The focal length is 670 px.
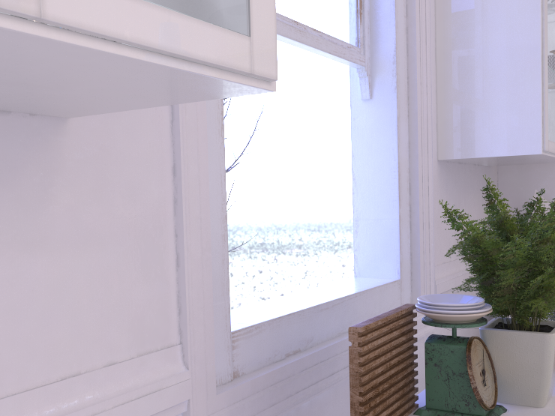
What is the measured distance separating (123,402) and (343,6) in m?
1.58

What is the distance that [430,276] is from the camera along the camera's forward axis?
2479mm

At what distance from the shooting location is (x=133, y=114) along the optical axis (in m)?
1.18

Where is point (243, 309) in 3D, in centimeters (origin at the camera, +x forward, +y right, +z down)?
(177, -9, 27)

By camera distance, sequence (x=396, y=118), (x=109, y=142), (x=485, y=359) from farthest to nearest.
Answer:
(x=396, y=118) → (x=485, y=359) → (x=109, y=142)

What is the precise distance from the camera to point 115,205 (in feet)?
3.75

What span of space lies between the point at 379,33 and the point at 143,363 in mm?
1598

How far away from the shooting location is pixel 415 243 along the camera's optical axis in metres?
2.42

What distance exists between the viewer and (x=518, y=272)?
1.36 metres

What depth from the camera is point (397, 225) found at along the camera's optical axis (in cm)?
235

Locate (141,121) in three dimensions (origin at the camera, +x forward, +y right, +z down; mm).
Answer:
(1199, -243, -153)

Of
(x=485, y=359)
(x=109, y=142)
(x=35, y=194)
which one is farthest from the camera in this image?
(x=485, y=359)

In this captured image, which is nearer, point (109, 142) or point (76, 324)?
point (76, 324)

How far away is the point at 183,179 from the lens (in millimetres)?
1265

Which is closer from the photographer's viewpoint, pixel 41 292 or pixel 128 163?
pixel 41 292

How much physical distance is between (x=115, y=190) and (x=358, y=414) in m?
0.61

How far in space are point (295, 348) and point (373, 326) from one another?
478mm

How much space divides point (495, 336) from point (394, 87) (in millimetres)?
1122

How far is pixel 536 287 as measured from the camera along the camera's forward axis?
141cm

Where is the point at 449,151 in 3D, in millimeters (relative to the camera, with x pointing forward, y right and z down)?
(2559, 662, -215)

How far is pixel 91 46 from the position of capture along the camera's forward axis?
60 centimetres

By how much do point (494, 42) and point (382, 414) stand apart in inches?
65.0

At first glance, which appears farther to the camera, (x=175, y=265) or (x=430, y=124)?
(x=430, y=124)
